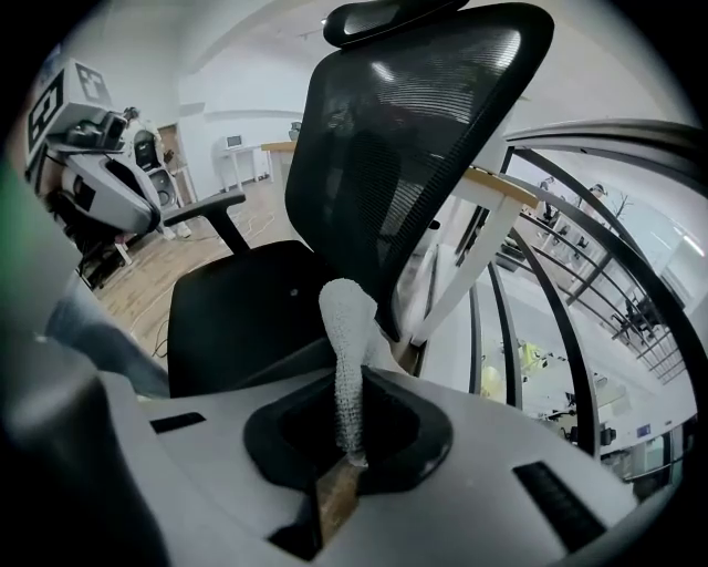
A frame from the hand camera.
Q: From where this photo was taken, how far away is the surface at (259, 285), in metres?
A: 0.401 m.
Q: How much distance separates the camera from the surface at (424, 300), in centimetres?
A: 99.9 cm.
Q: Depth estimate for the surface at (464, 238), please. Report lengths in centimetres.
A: 110.4 cm.
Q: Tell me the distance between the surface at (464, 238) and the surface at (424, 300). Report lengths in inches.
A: 23.7 in.
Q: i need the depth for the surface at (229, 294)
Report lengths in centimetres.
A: 36.8 cm.
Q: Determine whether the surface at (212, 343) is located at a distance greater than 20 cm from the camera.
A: Yes.
